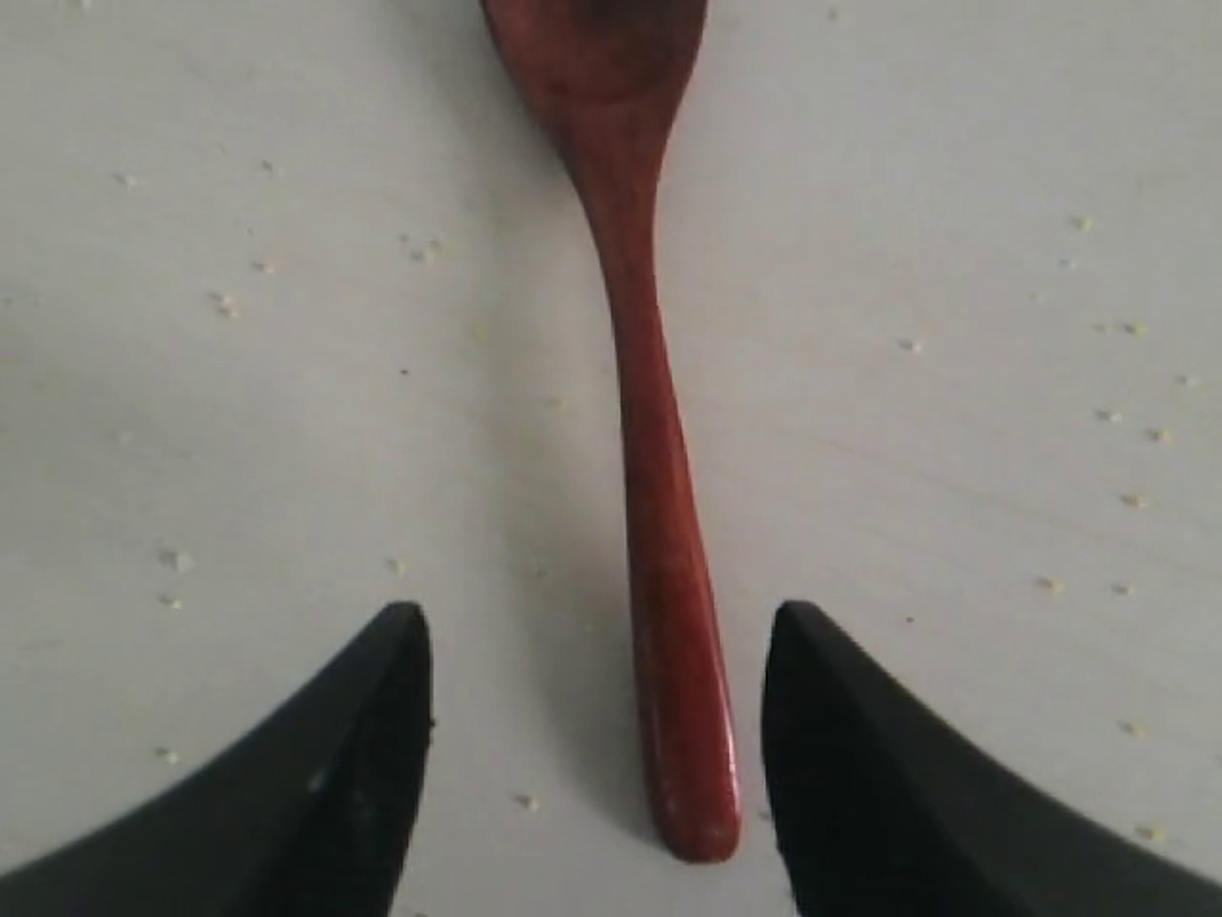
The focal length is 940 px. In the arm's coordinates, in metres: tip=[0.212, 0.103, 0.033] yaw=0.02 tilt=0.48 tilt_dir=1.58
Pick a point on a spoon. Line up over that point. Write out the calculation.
Spoon: pixel (600, 67)
Spot straight below the gripper: (596, 632)
Offset right in the image ≈ -0.002 m
Offset up in the image ≈ 0.096 m
Image right, in the arm's axes = (cos(yaw), sin(yaw)) = (cos(0.02), sin(0.02)) = (1.000, 0.020)
Image up, in the arm's axes = (-sin(yaw), cos(yaw)) = (-0.020, 1.000)
Move = offset right · image right + offset up · image up = -0.002 · (1.000, 0.020) + 0.096 · (-0.020, 1.000) = (-0.004, 0.096) m
Goal = tip + move = (0.212, 0.103) + (-0.004, 0.096) = (0.208, 0.199) m
Length of the move = √((-0.004)² + 0.096²) = 0.096 m
Already lined up (within 0.02 m)? 0.096 ≥ 0.02, so no
